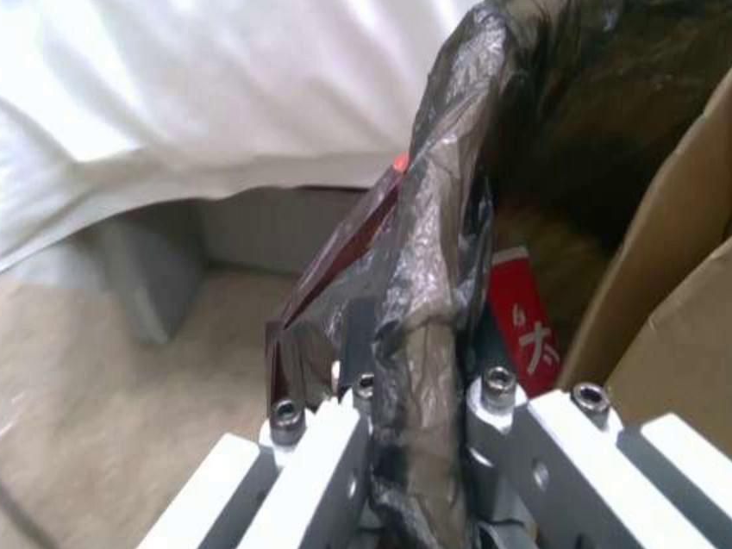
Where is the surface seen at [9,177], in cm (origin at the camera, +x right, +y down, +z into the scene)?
(-30.5, -6.3, 36.5)

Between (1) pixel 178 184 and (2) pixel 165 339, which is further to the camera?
(2) pixel 165 339

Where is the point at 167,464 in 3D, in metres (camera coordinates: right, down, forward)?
(-0.238, 0.171, 0.511)

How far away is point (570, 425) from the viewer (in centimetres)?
8.1

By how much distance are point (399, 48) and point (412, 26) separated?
1.5 cm

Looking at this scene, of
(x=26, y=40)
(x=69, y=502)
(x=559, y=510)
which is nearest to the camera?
(x=559, y=510)

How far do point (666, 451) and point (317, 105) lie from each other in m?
0.311

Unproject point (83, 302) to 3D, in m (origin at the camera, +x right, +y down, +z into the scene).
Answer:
(-0.445, 0.033, 0.669)

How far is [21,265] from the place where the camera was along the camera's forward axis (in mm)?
401

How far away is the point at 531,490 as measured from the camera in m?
0.087

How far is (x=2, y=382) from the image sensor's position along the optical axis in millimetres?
588

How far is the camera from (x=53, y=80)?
1.105 ft

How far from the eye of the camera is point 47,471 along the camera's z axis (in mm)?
504

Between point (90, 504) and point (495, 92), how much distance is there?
1.804ft

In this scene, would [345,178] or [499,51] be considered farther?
[345,178]

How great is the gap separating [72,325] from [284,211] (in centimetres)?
35.4

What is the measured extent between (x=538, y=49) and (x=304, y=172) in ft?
0.898

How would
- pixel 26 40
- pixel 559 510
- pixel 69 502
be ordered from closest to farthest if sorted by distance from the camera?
pixel 559 510 < pixel 26 40 < pixel 69 502

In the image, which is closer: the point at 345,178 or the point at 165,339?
the point at 345,178

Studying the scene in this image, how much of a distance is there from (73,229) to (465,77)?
0.421 m

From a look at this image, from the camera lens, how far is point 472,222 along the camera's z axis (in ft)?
0.402

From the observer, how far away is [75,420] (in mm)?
546

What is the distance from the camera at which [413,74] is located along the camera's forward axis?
0.323 m
